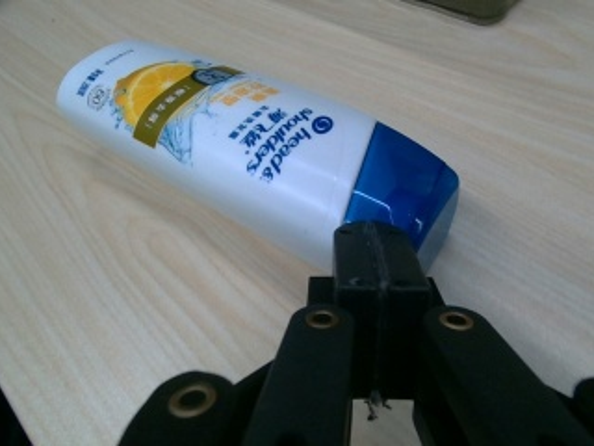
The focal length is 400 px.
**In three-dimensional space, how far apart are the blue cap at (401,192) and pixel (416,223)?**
1.1 cm or so.

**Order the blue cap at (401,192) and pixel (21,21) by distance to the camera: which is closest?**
The blue cap at (401,192).

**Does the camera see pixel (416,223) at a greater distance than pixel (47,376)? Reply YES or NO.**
NO

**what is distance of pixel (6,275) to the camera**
Looks like 17.5 cm.

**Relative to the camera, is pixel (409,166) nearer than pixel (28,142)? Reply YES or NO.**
YES

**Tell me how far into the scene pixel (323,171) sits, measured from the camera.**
I'd estimate 11.9 cm.

